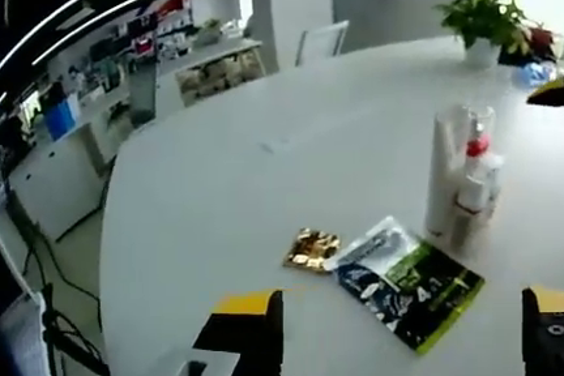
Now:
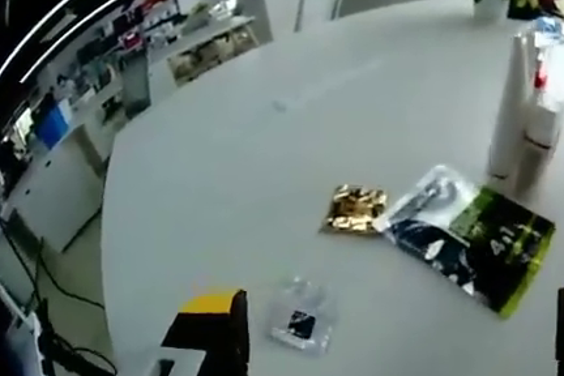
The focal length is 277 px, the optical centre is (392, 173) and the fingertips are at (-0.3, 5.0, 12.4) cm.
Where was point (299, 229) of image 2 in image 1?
[264, 261]
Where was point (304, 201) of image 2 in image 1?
[271, 239]
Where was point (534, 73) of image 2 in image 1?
[466, 144]
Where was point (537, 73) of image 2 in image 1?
[472, 143]
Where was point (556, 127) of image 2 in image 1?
[484, 195]
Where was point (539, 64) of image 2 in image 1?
[478, 133]
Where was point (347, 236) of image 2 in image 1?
[303, 272]
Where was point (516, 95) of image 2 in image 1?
[442, 168]
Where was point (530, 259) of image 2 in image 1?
[453, 307]
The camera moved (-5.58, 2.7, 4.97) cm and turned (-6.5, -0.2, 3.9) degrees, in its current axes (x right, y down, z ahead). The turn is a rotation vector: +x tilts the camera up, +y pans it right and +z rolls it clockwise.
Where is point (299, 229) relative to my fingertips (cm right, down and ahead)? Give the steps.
In image 1: (264, 261)
Lens distortion: too large to triangulate
Depth ≈ 28.3 cm
Right of the camera ≈ -10.0 cm
Down from the camera ≈ 6.0 cm
Offset = (right, down, depth) - fingertips = (-10.0, 6.0, 28.3) - (-0.3, 5.0, 12.4) = (-9.7, 1.0, 15.9) cm
Between the fingers? no
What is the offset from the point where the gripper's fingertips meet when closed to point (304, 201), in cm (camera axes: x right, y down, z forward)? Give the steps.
In image 1: (271, 239)
Lens distortion: too large to triangulate
Depth ≈ 31.1 cm
Right of the camera ≈ -10.2 cm
Down from the camera ≈ 3.3 cm
Offset = (right, down, depth) - fingertips = (-10.2, 3.3, 31.1) - (-0.3, 5.0, 12.4) = (-9.9, -1.7, 18.7) cm
Between the fingers? no
